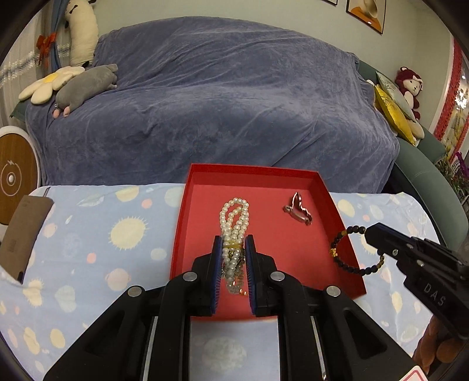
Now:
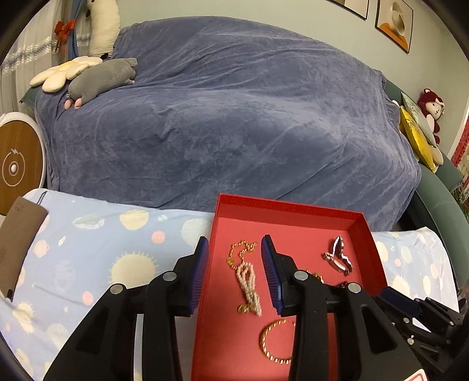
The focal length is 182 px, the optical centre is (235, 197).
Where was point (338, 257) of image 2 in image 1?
[298, 209]
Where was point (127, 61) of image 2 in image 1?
[108, 68]
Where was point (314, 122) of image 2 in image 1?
[284, 105]
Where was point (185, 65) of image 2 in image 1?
[163, 65]
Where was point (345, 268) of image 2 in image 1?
[305, 218]
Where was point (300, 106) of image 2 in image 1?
[271, 92]
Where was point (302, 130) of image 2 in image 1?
[271, 113]
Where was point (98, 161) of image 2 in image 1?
[90, 162]
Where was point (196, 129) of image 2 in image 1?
[176, 122]
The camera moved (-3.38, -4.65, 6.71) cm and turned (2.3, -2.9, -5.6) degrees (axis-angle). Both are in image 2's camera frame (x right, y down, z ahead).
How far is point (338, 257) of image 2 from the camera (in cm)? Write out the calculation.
Match in image 1: (298, 209)
Lens distortion: too large to triangulate
Depth ≈ 23.6 cm
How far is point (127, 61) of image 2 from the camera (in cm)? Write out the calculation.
Match in image 1: (108, 68)
Lens distortion: too large to triangulate
Depth ≈ 68.0 cm
